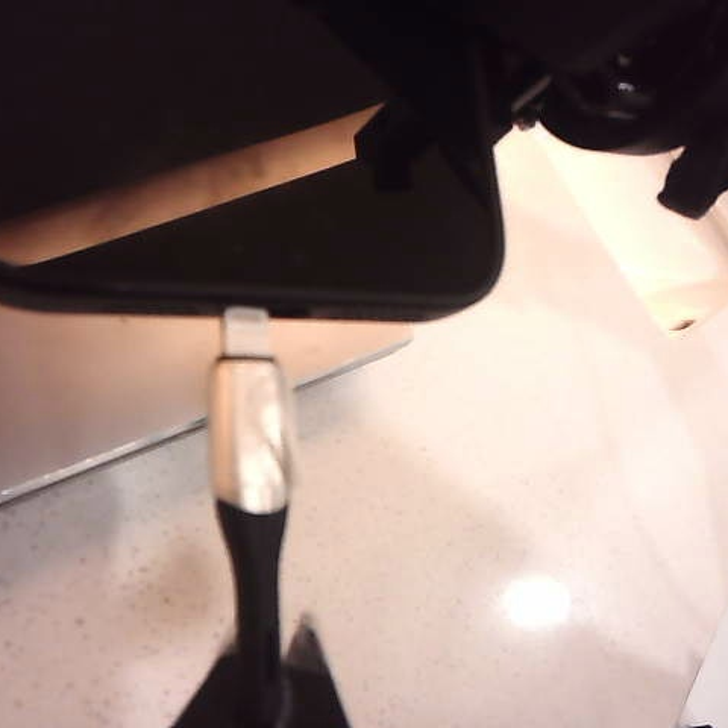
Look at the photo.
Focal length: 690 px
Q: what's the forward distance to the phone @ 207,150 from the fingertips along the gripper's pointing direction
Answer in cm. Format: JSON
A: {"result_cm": 2.2}
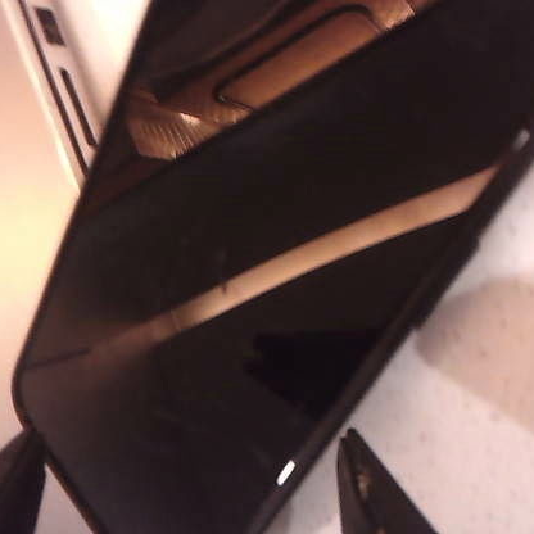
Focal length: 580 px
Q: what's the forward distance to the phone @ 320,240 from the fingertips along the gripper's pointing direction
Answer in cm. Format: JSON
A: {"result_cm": 3.0}
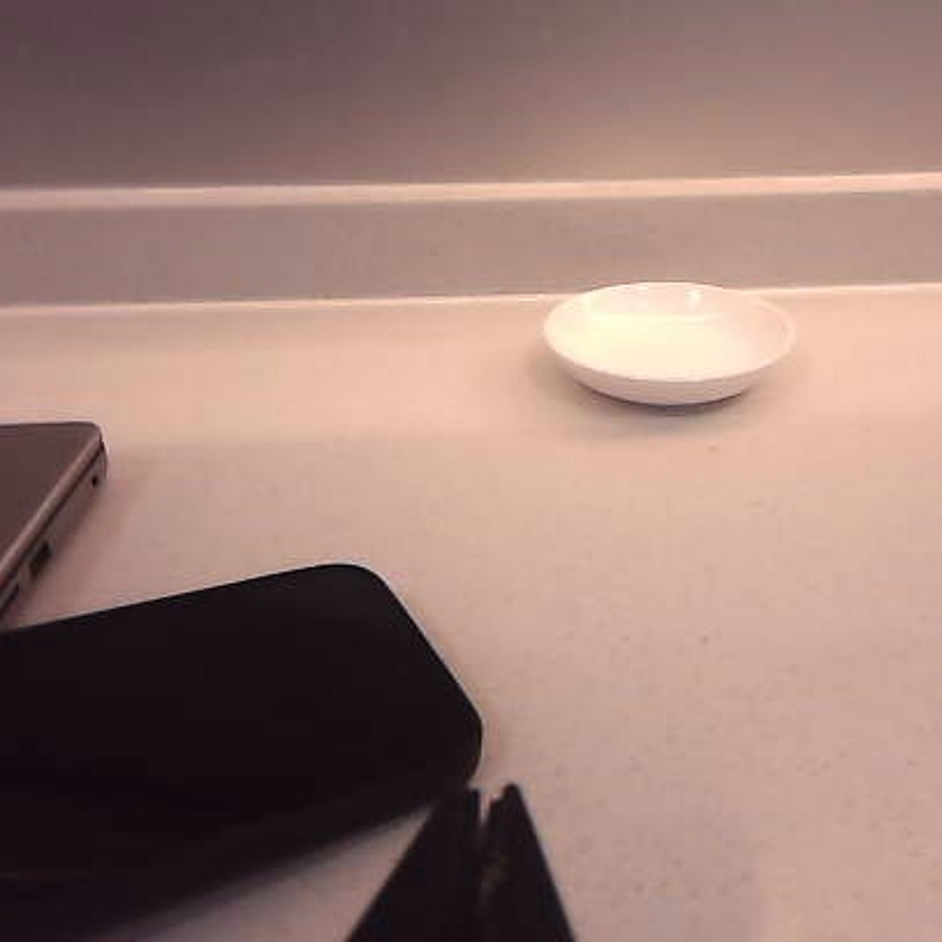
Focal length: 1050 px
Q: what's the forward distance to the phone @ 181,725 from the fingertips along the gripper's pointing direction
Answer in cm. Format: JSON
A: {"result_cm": 10.3}
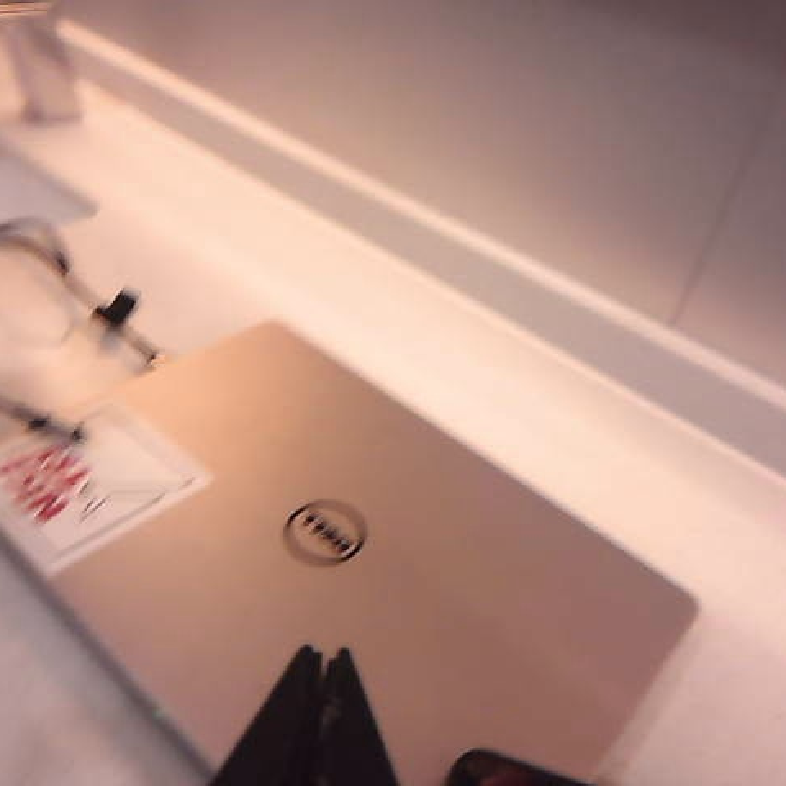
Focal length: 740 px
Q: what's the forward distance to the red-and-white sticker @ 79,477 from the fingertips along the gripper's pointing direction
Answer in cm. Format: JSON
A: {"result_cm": 23.8}
